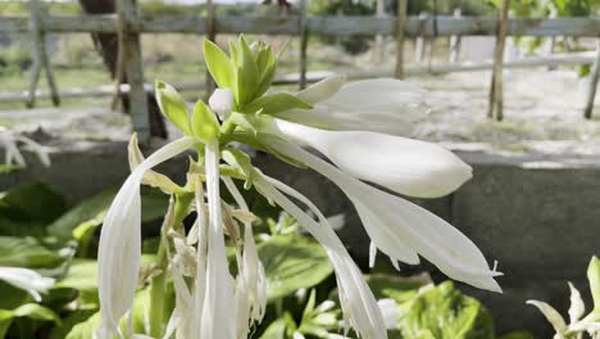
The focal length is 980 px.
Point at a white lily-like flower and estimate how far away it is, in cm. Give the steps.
Pixel: (401, 225)
Endpoints: (266, 138), (499, 289)
Apparent size = √((499 - 266)² + (289 - 138)²) = 278 px
Physical size ≈ 10.8 cm
Distance = focal length × physical size / apparent size = 980 × 10.8 / 278 = 38.1 cm
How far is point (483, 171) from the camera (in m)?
0.895
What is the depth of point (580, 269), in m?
0.907
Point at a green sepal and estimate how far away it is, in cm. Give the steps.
Pixel: (276, 104)
Endpoints: (240, 109), (308, 103)
Apparent size = √((308 - 240)² + (109 - 103)²) = 68 px
Physical size ≈ 2.8 cm
Distance = focal length × physical size / apparent size = 980 × 2.8 / 68 = 40.4 cm
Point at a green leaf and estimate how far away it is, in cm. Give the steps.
Pixel: (292, 265)
Endpoints: (264, 269), (328, 260)
Apparent size = √((328 - 264)² + (269 - 260)²) = 65 px
Physical size ≈ 5.2 cm
Distance = focal length × physical size / apparent size = 980 × 5.2 / 65 = 78.4 cm
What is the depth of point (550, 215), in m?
0.898
